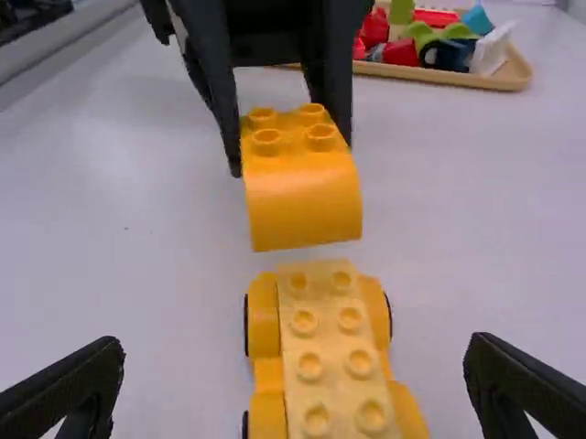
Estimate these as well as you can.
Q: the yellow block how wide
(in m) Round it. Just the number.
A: 0.03
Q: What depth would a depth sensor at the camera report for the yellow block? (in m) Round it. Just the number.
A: 0.10
